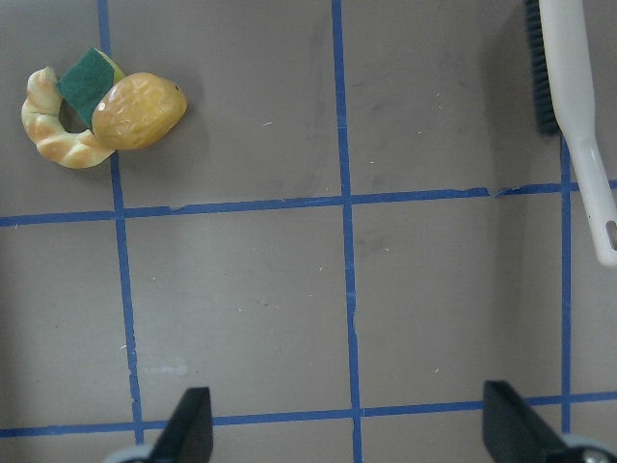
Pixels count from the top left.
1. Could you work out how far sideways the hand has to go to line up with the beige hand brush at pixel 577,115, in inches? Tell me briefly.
From here, 9.4 inches right.
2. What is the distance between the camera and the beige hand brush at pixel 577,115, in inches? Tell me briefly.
Roughly 16.7 inches from the viewpoint.
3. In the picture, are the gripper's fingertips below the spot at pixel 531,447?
No.
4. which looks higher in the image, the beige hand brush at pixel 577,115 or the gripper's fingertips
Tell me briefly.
The beige hand brush at pixel 577,115 is higher in the image.
